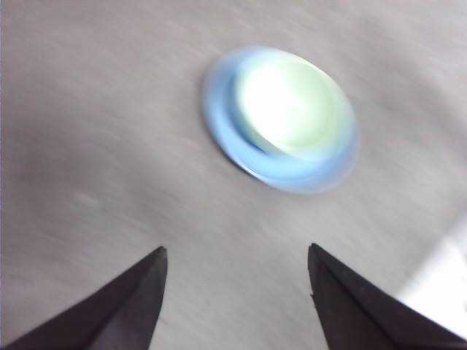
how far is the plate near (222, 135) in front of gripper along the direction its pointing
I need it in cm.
27.4 centimetres
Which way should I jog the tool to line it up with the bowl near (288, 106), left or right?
Right
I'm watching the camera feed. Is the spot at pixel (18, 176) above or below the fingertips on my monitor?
Above
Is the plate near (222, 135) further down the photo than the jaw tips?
No
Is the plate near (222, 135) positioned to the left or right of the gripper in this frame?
Left
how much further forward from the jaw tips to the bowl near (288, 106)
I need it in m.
0.353 metres
